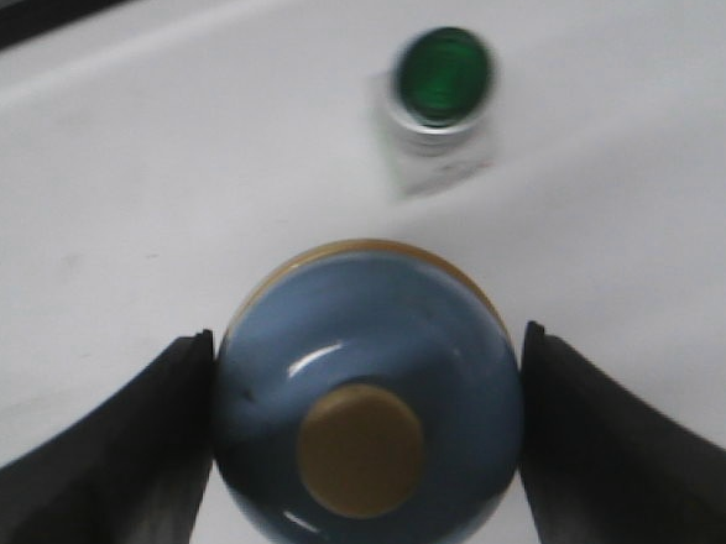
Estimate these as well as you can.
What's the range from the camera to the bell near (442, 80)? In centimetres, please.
approx. 14.5 cm
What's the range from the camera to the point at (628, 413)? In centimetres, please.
approx. 8.6 cm
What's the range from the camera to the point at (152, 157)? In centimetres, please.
approx. 22.8 cm
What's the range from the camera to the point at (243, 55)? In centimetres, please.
approx. 23.0 cm
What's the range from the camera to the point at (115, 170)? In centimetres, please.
approx. 22.8 cm
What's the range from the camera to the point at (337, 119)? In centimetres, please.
approx. 22.7 cm
